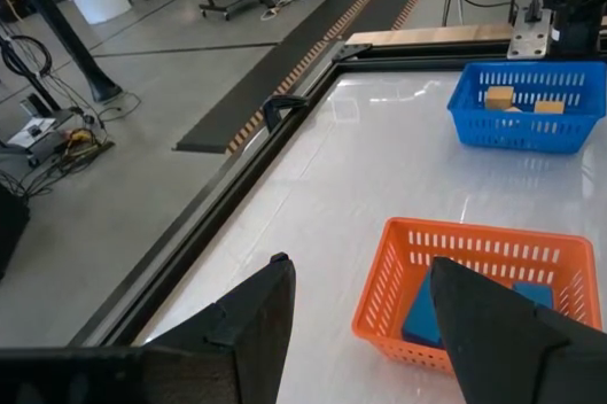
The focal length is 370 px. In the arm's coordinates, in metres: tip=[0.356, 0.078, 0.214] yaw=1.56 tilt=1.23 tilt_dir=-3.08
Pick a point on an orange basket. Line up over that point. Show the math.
Orange basket: pixel (497, 234)
Spot straight below the gripper: below the image
Offset right in the image ≈ 0.095 m
Offset up in the image ≈ 0.144 m
Image right, in the arm's axes = (cos(yaw), sin(yaw)) = (cos(1.56), sin(1.56)) = (0.011, 1.000)
Image up, in the arm's axes = (-sin(yaw), cos(yaw)) = (-1.000, 0.011)
Move = offset right × image right + offset up × image up = 0.095 × (0.011, 1.000) + 0.144 × (-1.000, 0.011) = (-0.143, 0.097) m
Target = tip + move = (0.356, 0.078) + (-0.143, 0.097) = (0.213, 0.175) m
Length of the move = √((-0.143)² + 0.097²) = 0.173 m
Lined up to begin with (within 0.02 m)? 0.173 ≥ 0.02, so no
